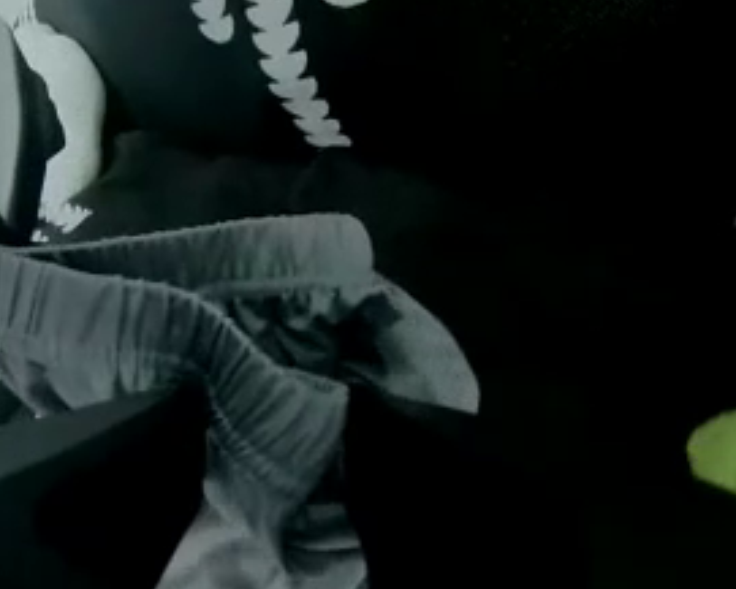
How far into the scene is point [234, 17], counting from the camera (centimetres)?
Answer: 23.5 centimeters
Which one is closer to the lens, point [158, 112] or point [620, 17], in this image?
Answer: Point [620, 17]
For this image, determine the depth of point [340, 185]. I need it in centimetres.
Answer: 27.5 centimeters
